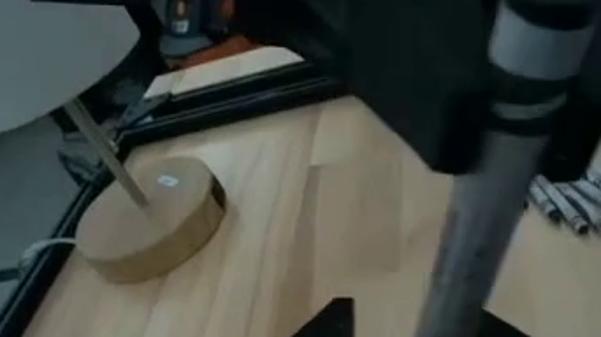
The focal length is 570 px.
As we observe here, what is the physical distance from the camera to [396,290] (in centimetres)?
39.2

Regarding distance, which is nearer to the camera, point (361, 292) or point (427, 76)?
point (427, 76)

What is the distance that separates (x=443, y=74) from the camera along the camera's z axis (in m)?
0.056

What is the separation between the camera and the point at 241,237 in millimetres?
507

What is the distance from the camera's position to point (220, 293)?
45.8 cm

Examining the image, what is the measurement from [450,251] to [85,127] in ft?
1.537

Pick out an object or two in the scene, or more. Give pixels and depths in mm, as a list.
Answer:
- grey crayon (470, 241): 67 mm

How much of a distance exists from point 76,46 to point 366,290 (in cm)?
26.6

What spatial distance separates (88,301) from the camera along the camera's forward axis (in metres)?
0.517

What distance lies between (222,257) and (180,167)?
0.396ft

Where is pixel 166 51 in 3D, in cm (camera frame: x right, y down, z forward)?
(-51.1, -44.5, 231.9)

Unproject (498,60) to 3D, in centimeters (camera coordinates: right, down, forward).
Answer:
(2.0, -1.1, 5.6)

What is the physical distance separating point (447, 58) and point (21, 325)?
1.805 feet

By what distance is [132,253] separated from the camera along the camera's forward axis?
1.616ft

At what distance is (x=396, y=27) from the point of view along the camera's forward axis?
6.5cm

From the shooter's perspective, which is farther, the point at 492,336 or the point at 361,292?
the point at 361,292

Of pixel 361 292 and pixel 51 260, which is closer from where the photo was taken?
pixel 361 292

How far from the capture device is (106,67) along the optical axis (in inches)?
17.21
